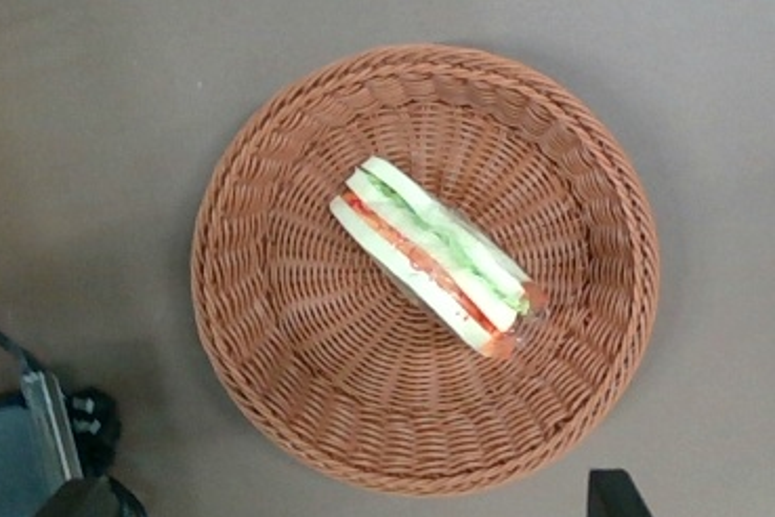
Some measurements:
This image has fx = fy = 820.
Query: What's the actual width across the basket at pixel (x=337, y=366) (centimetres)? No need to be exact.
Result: Roughly 29 centimetres.
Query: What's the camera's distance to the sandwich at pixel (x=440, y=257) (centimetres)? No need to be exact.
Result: Maybe 47 centimetres.
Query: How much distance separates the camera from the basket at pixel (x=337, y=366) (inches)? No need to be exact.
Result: That's 22 inches.
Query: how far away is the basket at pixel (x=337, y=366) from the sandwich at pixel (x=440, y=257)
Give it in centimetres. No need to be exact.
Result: It's about 14 centimetres.
